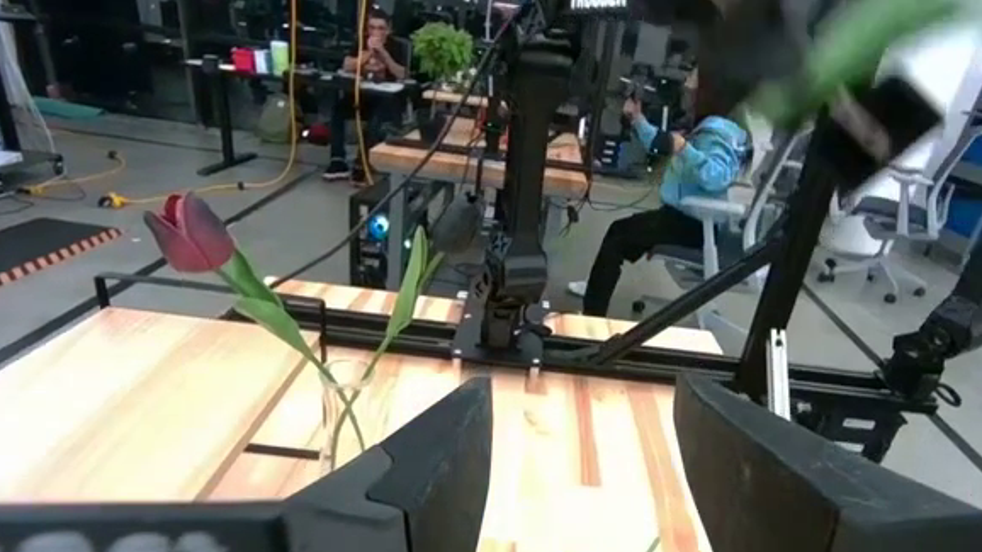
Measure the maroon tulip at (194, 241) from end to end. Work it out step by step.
Physical size: about 4.6 cm
Edges: (167, 200), (213, 269)
Size in pixels = sqrt((213 - 167)^2 + (269 - 200)^2) = 83 px
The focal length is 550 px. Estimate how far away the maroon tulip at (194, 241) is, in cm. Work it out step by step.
Distance = focal length * physical size / size in pixels = 550 * 4.6 / 83 = 30.5 cm
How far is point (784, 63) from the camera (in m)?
0.26
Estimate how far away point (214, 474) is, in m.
0.34
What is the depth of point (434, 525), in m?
0.07
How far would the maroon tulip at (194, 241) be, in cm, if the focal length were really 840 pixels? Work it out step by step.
Distance = focal length * physical size / size in pixels = 840 * 4.6 / 83 = 46.6 cm
